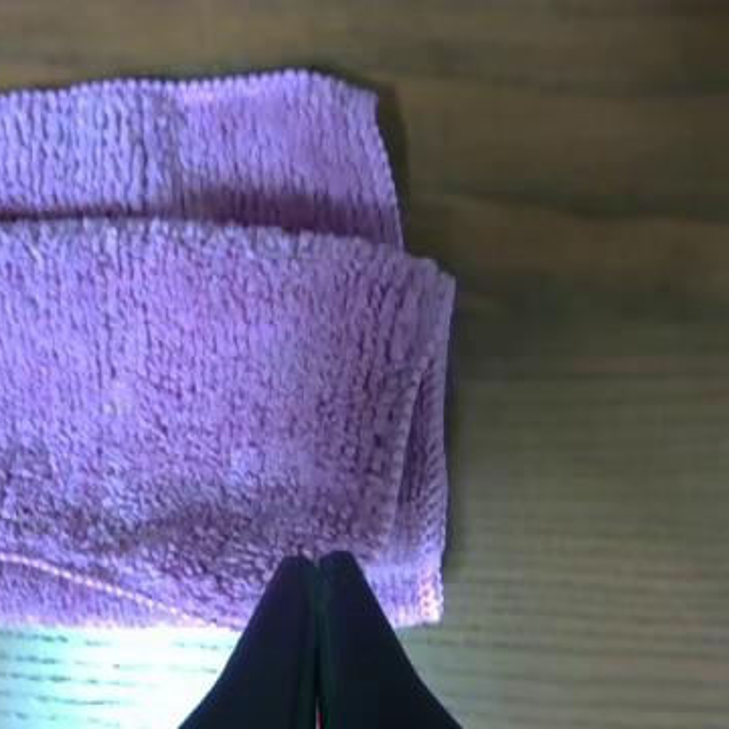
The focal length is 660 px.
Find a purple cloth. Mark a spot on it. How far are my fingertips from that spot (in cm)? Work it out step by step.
Where the fingertips would meet: at (306, 602), depth ~ 9.5 cm
Purple cloth: at (59, 312), depth ~ 14.0 cm
Forward = object depth - fingertip depth = 14.0 - 9.5 = 4.5 cm
Right of the fingertips ~ -5.3 cm
Down from the fingertips ~ -4.5 cm
Total distance = sqrt(forward**2 + right**2 + down**2) = sqrt(4.5**2 + (-5.3)**2 + (-4.5)**2) = 8.3 cm
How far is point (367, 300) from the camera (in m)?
0.132
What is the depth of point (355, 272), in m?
0.132
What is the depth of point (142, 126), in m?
0.147
